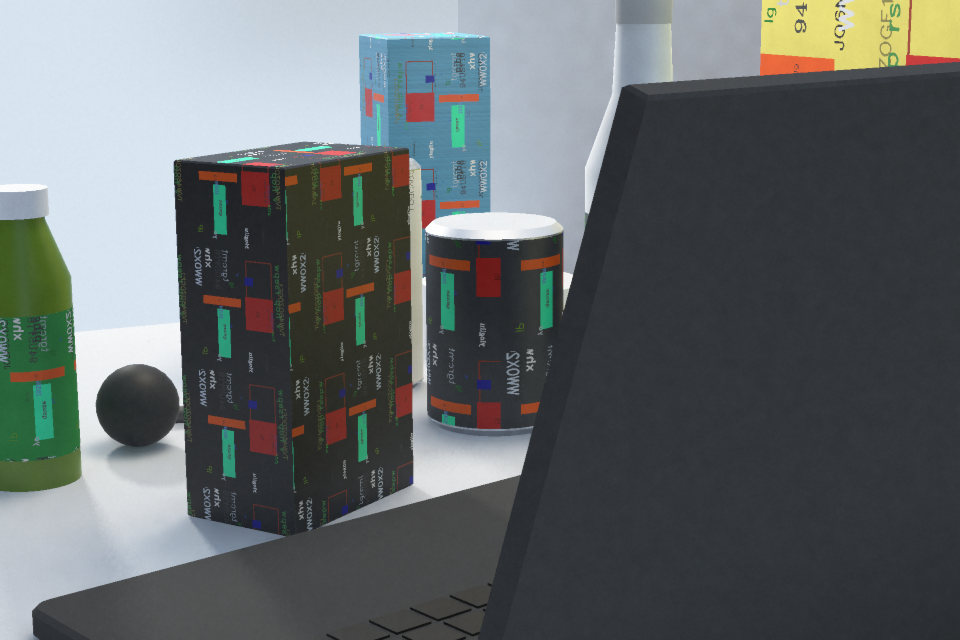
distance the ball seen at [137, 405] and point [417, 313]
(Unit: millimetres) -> It's about 196 mm.
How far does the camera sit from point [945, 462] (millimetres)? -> Depth: 543 mm.
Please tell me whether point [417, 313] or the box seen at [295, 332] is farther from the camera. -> I think point [417, 313].
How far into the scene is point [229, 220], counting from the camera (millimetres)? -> Maybe 736 mm.
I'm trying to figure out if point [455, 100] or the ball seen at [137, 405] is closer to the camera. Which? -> That's the ball seen at [137, 405].
